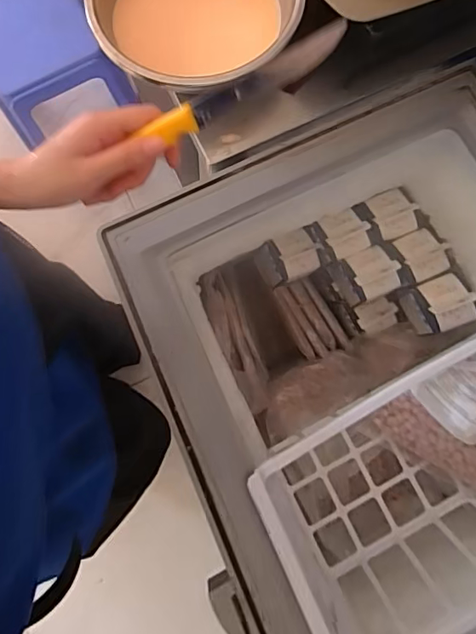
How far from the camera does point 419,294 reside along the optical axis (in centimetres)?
77.0

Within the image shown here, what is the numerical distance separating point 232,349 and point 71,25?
758 millimetres

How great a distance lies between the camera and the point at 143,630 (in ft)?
4.541

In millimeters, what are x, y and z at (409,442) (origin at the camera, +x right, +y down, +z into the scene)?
(211, 138, 716)

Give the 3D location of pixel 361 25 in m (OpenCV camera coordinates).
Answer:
(0.137, -0.315, 0.478)

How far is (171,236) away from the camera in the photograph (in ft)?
1.921

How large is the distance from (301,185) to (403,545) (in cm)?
45.7

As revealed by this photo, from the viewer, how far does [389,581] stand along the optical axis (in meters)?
0.694

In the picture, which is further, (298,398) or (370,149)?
(298,398)

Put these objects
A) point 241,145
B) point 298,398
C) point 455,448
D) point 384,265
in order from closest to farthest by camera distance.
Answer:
point 241,145, point 455,448, point 384,265, point 298,398

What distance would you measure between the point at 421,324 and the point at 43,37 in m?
0.932

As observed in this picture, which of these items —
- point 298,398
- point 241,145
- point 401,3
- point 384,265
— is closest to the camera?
point 401,3

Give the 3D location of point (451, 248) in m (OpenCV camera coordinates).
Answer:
(0.313, -0.114, 0.758)

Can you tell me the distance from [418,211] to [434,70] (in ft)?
0.739

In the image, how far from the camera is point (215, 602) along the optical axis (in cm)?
58.2

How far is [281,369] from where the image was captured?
985 mm

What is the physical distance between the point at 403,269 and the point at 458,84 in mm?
281

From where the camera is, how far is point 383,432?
73.1cm

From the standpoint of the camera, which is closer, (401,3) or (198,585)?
(401,3)

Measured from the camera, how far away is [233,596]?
57.9 cm

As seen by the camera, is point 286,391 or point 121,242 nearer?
point 121,242

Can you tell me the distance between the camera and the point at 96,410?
0.546 m

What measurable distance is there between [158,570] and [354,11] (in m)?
1.373
